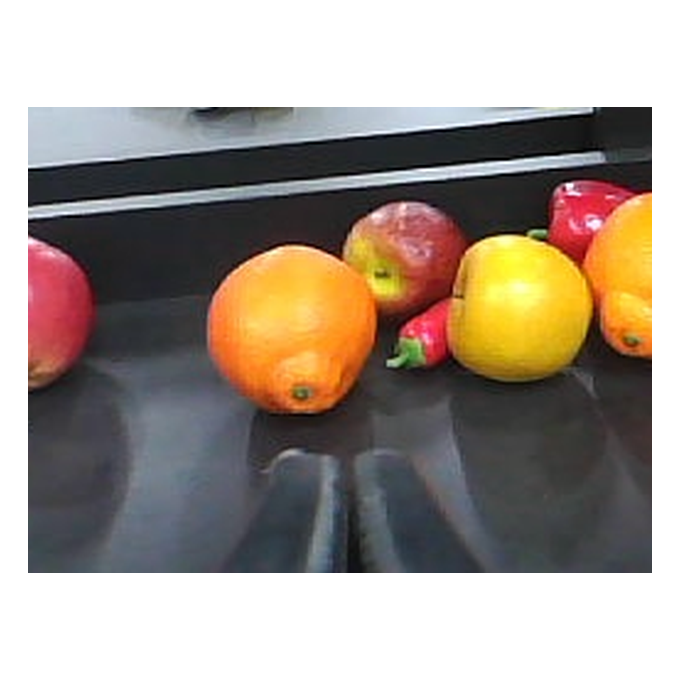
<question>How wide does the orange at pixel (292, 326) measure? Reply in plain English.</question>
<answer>That'd be about 9 cm.</answer>
